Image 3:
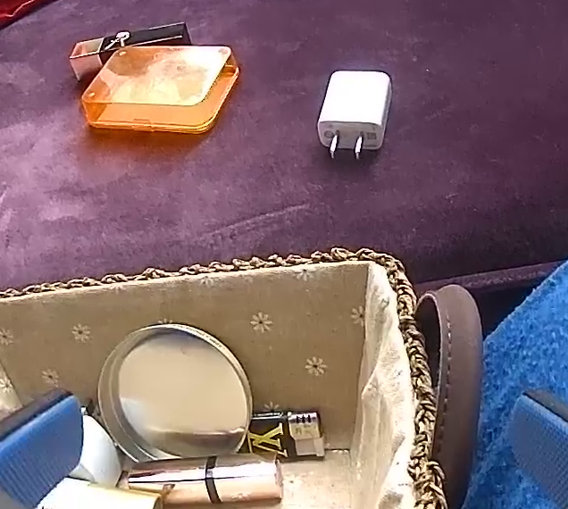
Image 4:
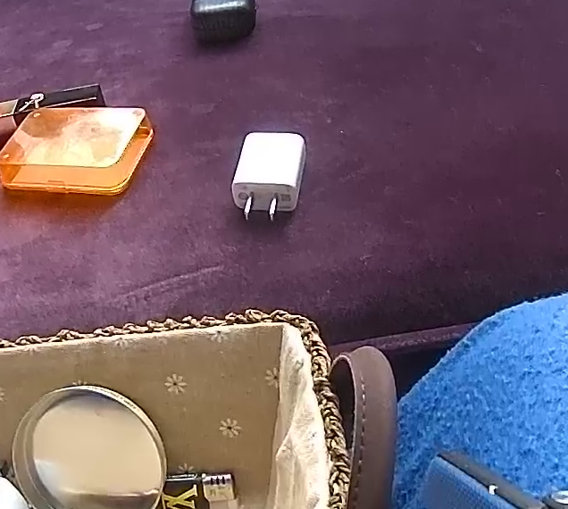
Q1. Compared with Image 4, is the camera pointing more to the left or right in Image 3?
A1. left

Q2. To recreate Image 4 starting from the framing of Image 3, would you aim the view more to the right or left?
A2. right

